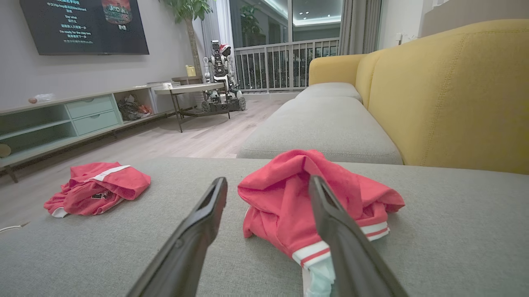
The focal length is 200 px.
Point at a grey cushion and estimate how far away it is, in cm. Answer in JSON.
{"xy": [329, 125], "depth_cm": 80.0}
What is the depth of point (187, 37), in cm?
344.3
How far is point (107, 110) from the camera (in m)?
2.011
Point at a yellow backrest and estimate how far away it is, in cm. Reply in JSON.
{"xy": [447, 100], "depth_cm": 48.7}
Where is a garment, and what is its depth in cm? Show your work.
Location: (105, 182)
Edges: (59, 192), (150, 183)
Size in the image = √((150 - 59)² + (192 - 183)²) = 91 px
True size ≈ 17.7 cm
Depth = focal length · true size / size in the image = 200 · 17.7 / 91 = 38.9 cm
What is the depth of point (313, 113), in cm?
98.6
